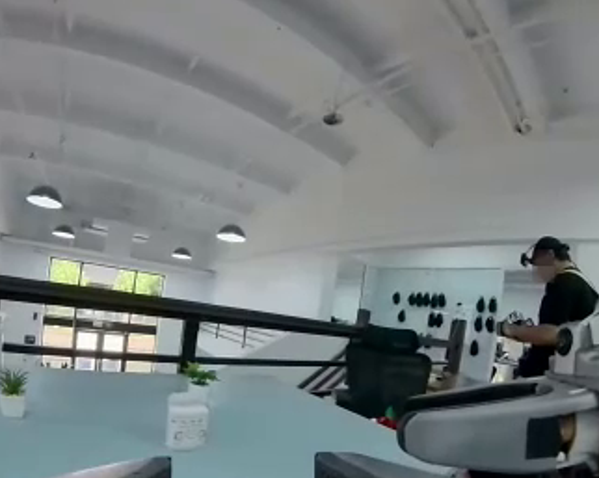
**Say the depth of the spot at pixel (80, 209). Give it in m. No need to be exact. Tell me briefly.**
5.3 m, roughly.

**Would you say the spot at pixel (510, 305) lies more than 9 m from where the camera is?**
No.

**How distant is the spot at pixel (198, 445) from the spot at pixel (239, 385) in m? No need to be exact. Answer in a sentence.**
My estimate is 0.5 m.

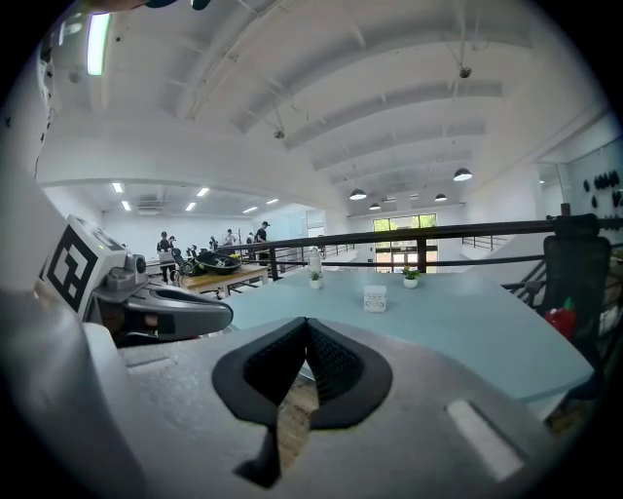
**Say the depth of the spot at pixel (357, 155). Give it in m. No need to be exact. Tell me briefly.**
4.1 m, roughly.

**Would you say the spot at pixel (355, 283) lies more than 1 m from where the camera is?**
No.

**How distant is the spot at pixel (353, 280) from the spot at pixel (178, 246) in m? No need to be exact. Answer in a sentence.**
My estimate is 6.8 m.

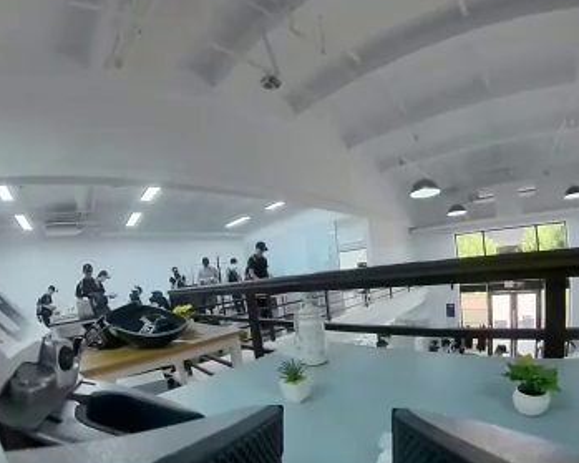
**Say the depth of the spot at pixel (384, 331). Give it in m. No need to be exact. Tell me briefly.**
0.8 m, roughly.

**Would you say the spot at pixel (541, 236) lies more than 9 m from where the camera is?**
No.

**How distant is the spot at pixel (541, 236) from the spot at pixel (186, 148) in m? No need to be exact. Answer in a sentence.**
My estimate is 7.2 m.

